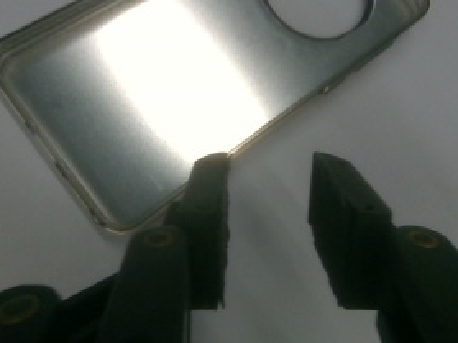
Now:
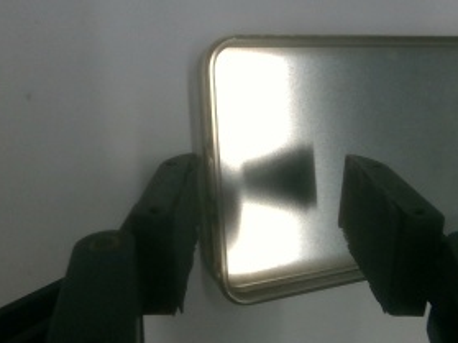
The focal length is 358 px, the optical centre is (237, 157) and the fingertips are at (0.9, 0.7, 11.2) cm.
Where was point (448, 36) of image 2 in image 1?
out of view
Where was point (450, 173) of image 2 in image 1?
[268, 41]
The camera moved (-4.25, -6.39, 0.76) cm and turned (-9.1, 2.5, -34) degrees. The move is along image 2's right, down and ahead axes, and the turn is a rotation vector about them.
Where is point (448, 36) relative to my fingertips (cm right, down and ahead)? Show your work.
Match in image 1: out of view, so can't triangulate
Estimated depth ~ 12.8 cm
Right of the camera = (x - centre x) * depth / focal length = (448 - 237) * 12.8 / 358 = 7.5 cm
Down from the camera = (y - centre y) * depth / focal length = (36 - 157) * 12.8 / 358 = -4.3 cm
Offset = (right, down, depth) - fingertips = (7.5, -4.3, 12.8) - (0.9, 0.7, 11.2) = (6.6, -5.0, 1.6) cm
Would the fingertips close on that exact spot? no
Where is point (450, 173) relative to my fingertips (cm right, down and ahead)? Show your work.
Match in image 1: (268, 41)
Lens distortion: small
Corrected for the turn = (268, 41) rotated by (9.1, -2.5, 34) degrees = (334, 14)
Shift in y = 14 - 173 = -159 px
Pixels from centre = 14 - 157 = -143 px
Depth = (focal length * move down - pixels from centre * move ahead) / shift = (358 * (-6.39) - (-143) * 0.76) / (-159) = (-2287.62 - (-108.68)) / (-159) = -2178.94 / (-159) = 13.7 cm
Right of the camera = (x - centre x) * depth / focal length = (450 - 237) * 13.7 / 358 = 8.2 cm
Down from the camera = (y - centre y) * depth / focal length = (173 - 157) * 13.7 / 358 = 0.6 cm
Offset = (right, down, depth) - fingertips = (8.2, 0.6, 13.7) - (0.9, 0.7, 11.2) = (7.3, -0.1, 2.5) cm
Would the fingertips close on that exact spot? no
